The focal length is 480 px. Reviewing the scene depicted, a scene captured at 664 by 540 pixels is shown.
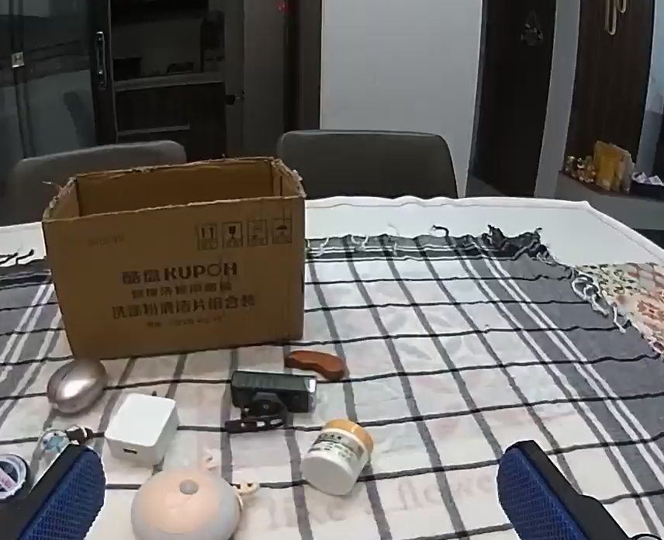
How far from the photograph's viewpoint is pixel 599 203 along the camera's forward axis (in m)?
2.43

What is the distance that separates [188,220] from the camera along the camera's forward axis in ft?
1.25

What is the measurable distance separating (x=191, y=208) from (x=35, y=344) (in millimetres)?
246

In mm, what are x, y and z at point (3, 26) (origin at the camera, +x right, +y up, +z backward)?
(-1164, 925, -1273)

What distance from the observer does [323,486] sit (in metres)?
0.30

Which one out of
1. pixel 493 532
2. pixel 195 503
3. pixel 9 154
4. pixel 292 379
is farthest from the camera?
pixel 9 154

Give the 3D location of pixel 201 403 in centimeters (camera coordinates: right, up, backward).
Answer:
(-11.0, -11.2, -38.2)

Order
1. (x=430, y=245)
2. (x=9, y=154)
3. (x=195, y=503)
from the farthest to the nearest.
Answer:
(x=9, y=154) → (x=430, y=245) → (x=195, y=503)

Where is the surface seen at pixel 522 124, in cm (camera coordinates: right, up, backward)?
(137.2, 105.8, -314.4)

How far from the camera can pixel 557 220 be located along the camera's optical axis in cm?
85.3

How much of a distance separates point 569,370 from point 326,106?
1.35 metres

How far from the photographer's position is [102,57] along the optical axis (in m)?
1.42

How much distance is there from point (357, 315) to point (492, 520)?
0.28 m

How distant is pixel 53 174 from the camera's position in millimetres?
771

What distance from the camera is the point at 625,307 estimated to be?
56.7cm

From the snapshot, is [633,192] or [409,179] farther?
[633,192]

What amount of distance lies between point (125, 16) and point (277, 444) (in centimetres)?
262.7

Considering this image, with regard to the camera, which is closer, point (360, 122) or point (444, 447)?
point (444, 447)

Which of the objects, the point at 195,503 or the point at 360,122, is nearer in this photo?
the point at 195,503

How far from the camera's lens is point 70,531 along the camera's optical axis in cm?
7.8

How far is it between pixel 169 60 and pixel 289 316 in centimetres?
266.3

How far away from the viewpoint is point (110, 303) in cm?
39.3

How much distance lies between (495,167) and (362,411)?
357.7cm
